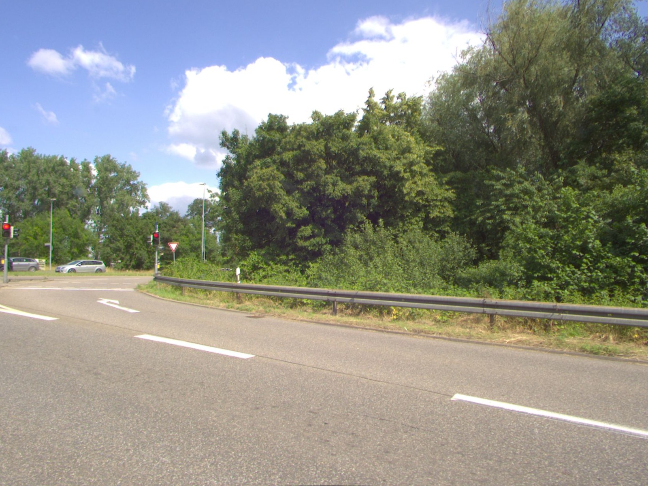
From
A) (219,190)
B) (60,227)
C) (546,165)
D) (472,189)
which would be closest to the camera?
(546,165)

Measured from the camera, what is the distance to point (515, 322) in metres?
8.69

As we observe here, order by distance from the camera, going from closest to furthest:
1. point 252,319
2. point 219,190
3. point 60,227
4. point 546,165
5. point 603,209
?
point 252,319 → point 603,209 → point 546,165 → point 219,190 → point 60,227

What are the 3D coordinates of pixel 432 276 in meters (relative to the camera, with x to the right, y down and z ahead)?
(4.83, 1.43, 17.66)

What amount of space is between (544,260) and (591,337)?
3551 mm

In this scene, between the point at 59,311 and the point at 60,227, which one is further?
the point at 60,227

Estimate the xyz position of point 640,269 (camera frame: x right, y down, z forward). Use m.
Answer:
(7.70, 0.62, 9.63)

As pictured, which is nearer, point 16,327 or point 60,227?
point 16,327

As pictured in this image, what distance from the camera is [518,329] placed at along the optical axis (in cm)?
844

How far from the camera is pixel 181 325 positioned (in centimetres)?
898

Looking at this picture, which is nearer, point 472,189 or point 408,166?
point 408,166

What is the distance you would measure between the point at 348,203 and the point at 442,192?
5686 mm

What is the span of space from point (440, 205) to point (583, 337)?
16.6m

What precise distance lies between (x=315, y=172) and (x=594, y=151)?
51.0 feet

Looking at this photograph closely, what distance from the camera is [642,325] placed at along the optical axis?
6.78 m

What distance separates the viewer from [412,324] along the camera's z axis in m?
9.17

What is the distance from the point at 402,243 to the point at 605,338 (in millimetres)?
14349

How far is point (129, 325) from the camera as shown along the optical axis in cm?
863

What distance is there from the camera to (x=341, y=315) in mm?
10409

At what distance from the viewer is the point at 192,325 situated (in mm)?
9168

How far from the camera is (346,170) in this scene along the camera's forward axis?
25228mm

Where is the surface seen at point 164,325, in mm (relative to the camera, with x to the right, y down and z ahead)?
(-3573, 1768, 8901)

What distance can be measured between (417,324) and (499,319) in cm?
175
